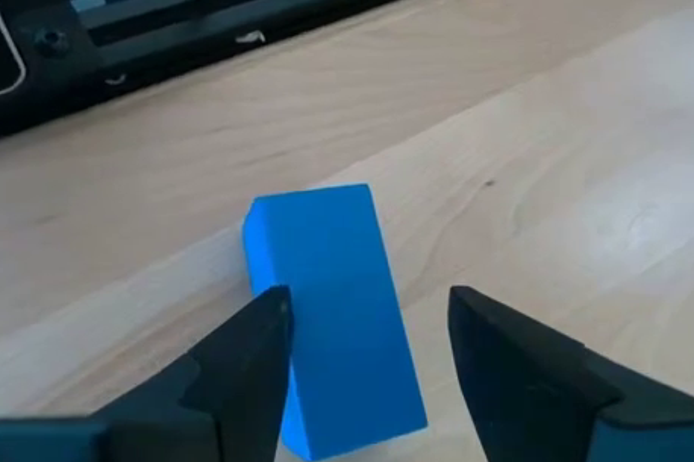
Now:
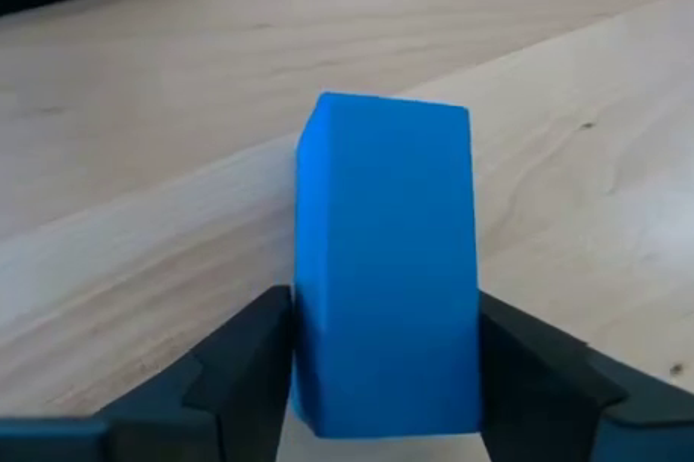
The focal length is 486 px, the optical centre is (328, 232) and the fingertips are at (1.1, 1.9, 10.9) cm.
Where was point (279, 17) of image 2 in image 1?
[231, 120]
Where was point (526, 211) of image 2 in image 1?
[445, 260]
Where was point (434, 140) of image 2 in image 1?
[348, 217]
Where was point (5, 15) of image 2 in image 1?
[1, 141]
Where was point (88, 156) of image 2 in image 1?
[81, 253]
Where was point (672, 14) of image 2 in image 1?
[549, 87]
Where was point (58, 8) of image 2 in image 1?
[47, 129]
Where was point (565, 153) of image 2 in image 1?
[474, 208]
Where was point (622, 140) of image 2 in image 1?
[519, 192]
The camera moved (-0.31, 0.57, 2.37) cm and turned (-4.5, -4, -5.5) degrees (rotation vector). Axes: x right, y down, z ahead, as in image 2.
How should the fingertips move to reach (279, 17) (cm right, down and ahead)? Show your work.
Same point in image 1: (231, 120)
Lens distortion: small
With the camera's turn undone = (231, 120) rotated by (4.5, 4, 5.5) degrees = (277, 73)
Parallax in y = 73 - 17 = 56 px
Pixels from centre = 73 - 232 = -159 px
Depth = (focal length * move down - pixels from centre * move ahead) / parallax = (486 * 0.57 - (-159) * 2.37) / 56 = (277.02 - (-376.83)) / 56 = 653.85 / 56 = 11.7 cm
Right of the camera = (x - centre x) * depth / focal length = (279 - 328) * 11.7 / 486 = -1.2 cm
Down from the camera = (y - centre y) * depth / focal length = (17 - 232) * 11.7 / 486 = -5.2 cm
From the fingertips = (right, down, depth) - fingertips = (-1.2, -5.2, 11.7) - (1.1, 1.9, 10.9) = (-2.3, -7.1, 0.8) cm
Would closing now pinch that exact spot? no
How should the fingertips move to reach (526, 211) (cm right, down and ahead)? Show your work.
Same point in image 1: (445, 260)
Lens distortion: small
With the camera's turn undone = (445, 260) rotated by (4.5, 4, 5.5) degrees = (480, 235)
Parallax in x = 480 - 526 = -46 px
Pixels from centre = 480 - 328 = 152 px
Depth = (focal length * move right - pixels from centre * move ahead) / parallax = (486 * (-0.31) - 152 * 2.37) / (-46) = (-150.66 - 360.24) / (-46) = -510.9 / (-46) = 11.1 cm
Right of the camera = (x - centre x) * depth / focal length = (526 - 328) * 11.1 / 486 = 4.5 cm
Down from the camera = (y - centre y) * depth / focal length = (211 - 232) * 11.1 / 486 = -0.5 cm
From the fingertips = (right, down, depth) - fingertips = (4.5, -0.5, 11.1) - (1.1, 1.9, 10.9) = (3.4, -2.4, 0.2) cm
Would closing now pinch that exact spot? no
